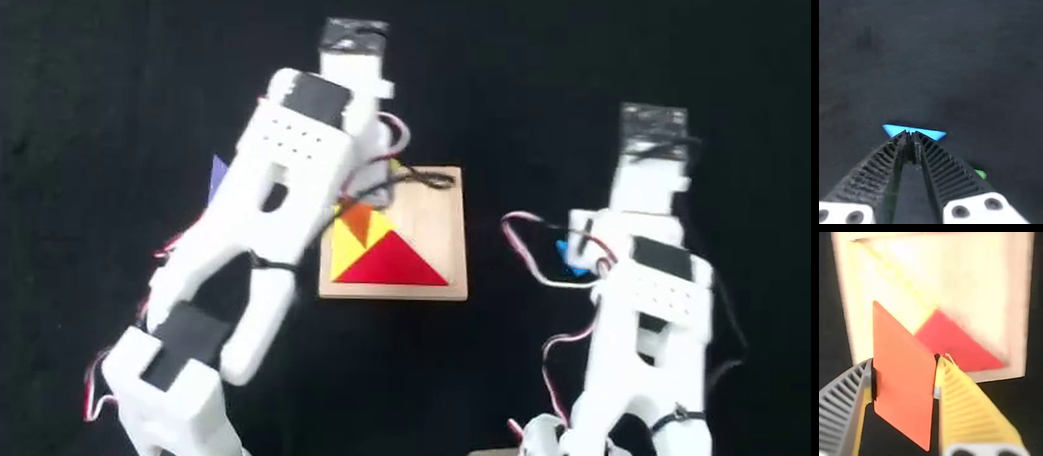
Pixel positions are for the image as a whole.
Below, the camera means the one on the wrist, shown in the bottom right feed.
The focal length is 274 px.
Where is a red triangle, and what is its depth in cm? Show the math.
Position in the image: (958, 343)
Edge pixels: (925, 322), (984, 370)
Span in the image = √((984 - 925)² + (370 - 322)²) = 76 px
Actual span ≈ 5.6 cm
Distance from the camera = focal length · actual span / span in the image = 274 · 5.6 / 76 = 20.2 cm
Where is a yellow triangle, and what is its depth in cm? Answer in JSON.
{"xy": [885, 285], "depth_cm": 18.0}
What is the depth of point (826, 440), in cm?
8.1
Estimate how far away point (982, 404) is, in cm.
9.7
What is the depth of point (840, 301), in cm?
18.5
